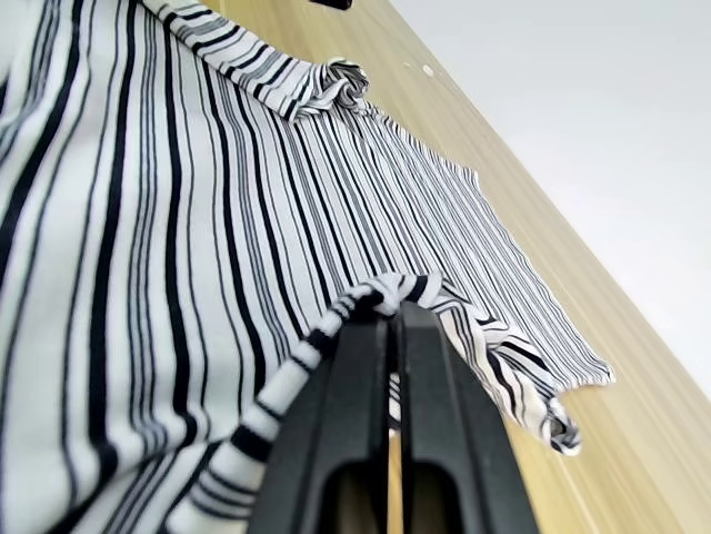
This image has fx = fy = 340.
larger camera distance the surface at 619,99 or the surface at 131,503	the surface at 619,99
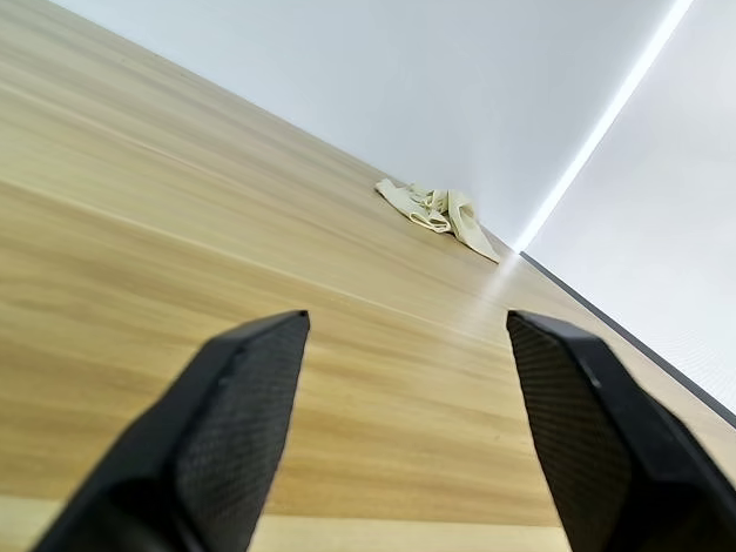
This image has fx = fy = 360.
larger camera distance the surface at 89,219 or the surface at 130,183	the surface at 130,183
